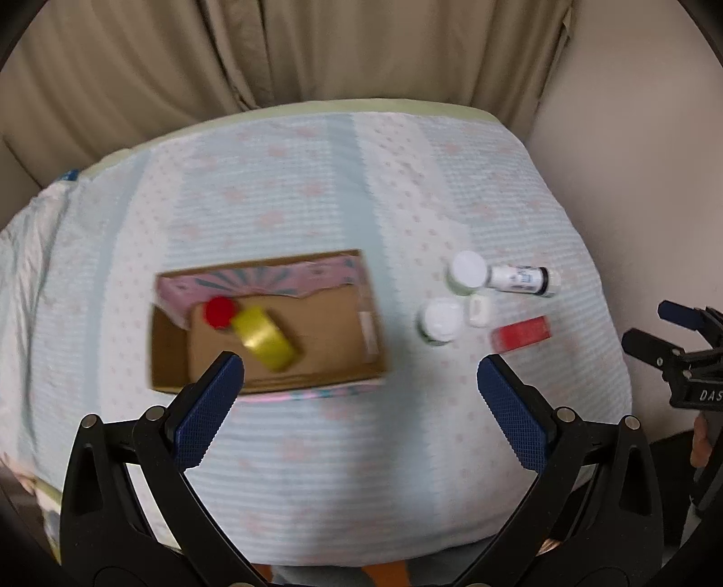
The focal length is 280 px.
Is the point at (254,410) at a shallower depth than the point at (197,195)? yes
Give the depth of the point at (525,244) relative to the camera. In mm, please. 521 mm
how far apart the point at (254,410) and the point at (525,244)
In mm, please. 597 mm
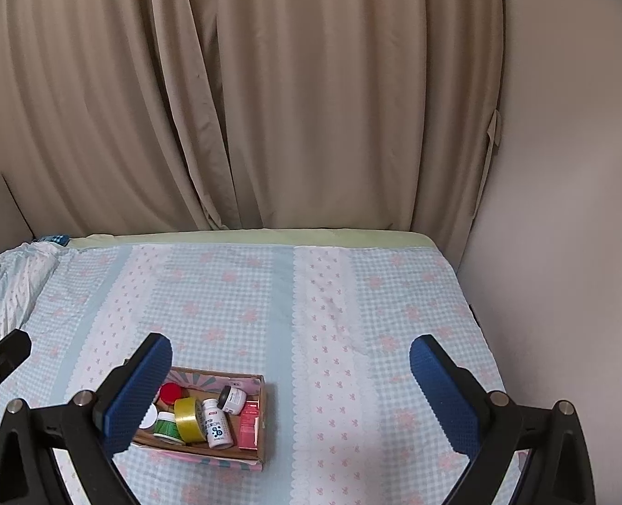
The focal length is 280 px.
Give the depth of the point at (126,430) relative to the camera. In mm, please. 59 mm
how far apart the point at (276,108) and the point at (410,460)
In mm, please. 940 mm
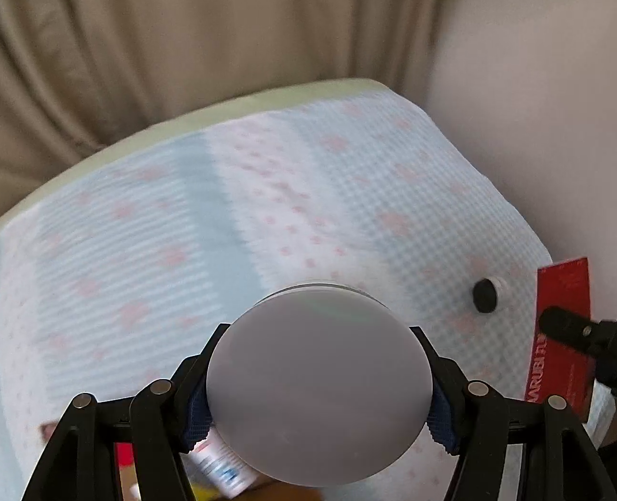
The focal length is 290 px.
Give the depth of the point at (294,149) relative to the camera. In mm, please. 553 mm
how far apart the point at (296,310) and the point at (444,118)
In mm, please. 864 mm
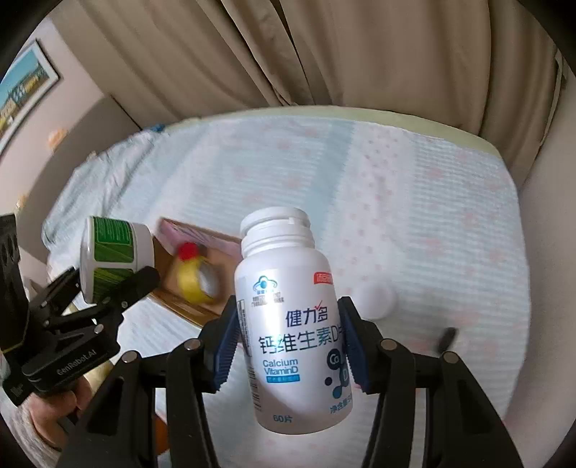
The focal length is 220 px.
Give the depth of the point at (351,89) relative to the camera. In mm, please. 573 mm
how far apart the point at (332,242) and the point at (358,309)
In mm, please. 148 mm
